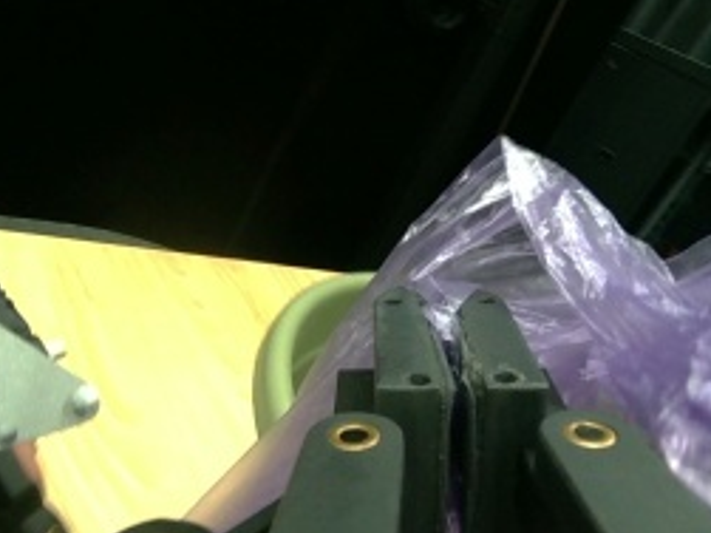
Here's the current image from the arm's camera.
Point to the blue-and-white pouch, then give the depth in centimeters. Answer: Blue-and-white pouch not visible.
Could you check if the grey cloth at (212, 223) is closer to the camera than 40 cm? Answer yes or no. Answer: Grey cloth not found.
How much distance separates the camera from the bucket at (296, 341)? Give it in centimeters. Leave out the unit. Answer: 21.1
